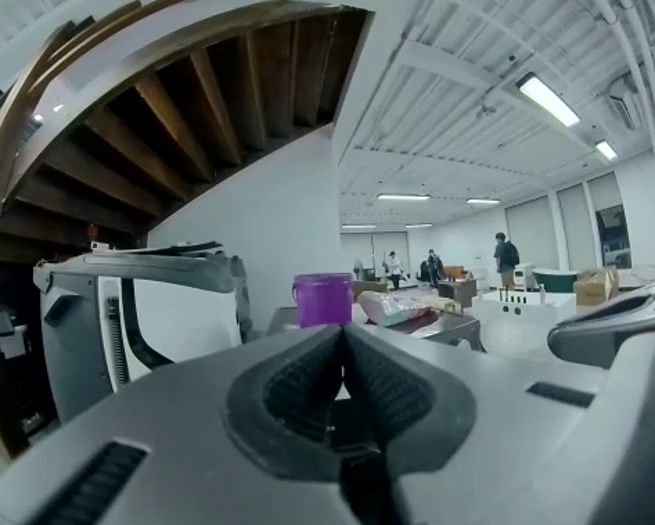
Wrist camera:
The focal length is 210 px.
Camera-to-surface at column 186, row 148 range?
A) 0.52 m B) 0.25 m C) 2.21 m D) 1.07 m

D

Estimate depth: the surface at column 272, row 187.
A) 1.80 m B) 0.93 m C) 3.46 m

A

How far away does the surface at column 447, row 352 sit from the point where this was shot?
A) 0.01 m B) 0.02 m C) 0.08 m D) 0.04 m

C

how far apart the surface at column 186, row 148 and the surface at column 447, row 352
A) 2.44 m B) 3.79 m C) 1.57 m D) 1.01 m

C

Does the camera see the surface at column 450, row 250 at a greater distance than the surface at column 317, row 265?
A) No B) Yes

B

What depth would a depth sensor at the camera report for the surface at column 403, row 214?
A) 3.17 m B) 10.08 m C) 4.66 m D) 6.85 m

C

Depth estimate for the surface at column 366, row 244, please.
A) 16.91 m B) 30.01 m C) 9.53 m D) 5.37 m

D

